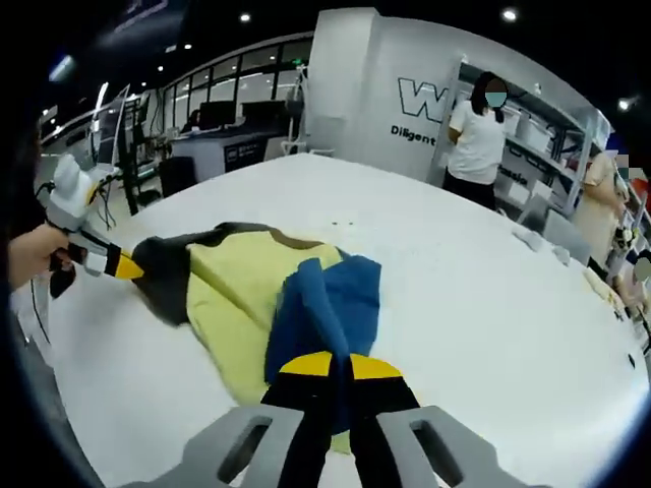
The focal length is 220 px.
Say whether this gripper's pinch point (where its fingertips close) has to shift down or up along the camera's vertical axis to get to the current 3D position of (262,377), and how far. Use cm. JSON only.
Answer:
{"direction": "down", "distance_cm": 6.1}

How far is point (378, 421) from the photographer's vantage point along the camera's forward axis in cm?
5.3

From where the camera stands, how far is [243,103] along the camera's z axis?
110.26 inches

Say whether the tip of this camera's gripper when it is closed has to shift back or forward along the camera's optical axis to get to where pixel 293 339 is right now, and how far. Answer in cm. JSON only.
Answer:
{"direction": "forward", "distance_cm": 2.1}

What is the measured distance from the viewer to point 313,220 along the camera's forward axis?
1.406ft

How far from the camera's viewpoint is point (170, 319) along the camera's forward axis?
0.635 feet

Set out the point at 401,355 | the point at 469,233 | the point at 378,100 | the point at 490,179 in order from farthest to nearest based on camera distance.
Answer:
the point at 378,100
the point at 490,179
the point at 469,233
the point at 401,355

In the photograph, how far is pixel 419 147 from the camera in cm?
212.9

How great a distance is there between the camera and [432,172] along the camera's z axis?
171.2cm

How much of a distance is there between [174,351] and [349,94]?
2.50m

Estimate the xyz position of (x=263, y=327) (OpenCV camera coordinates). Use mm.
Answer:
(-79, 79, 213)

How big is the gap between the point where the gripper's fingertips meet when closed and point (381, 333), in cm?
11.9

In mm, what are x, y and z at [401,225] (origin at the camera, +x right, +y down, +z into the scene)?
(143, -67, 466)

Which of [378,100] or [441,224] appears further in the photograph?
[378,100]

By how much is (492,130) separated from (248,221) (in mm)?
1485

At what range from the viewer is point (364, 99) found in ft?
6.51

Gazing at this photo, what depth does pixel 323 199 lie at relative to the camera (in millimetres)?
520

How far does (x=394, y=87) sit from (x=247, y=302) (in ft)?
8.76

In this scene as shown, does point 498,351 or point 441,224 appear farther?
point 441,224

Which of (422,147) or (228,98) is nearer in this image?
(422,147)

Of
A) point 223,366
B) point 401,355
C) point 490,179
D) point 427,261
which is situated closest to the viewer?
point 223,366

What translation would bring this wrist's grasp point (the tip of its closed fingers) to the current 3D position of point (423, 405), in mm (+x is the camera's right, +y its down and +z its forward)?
(74, 95, 35)

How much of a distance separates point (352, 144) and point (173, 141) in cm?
225.7

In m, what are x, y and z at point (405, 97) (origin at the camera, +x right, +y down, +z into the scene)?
(0.771, -1.801, 1.876)

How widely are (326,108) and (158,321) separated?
2449 millimetres

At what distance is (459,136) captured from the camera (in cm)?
112.0

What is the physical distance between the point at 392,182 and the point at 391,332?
649 millimetres
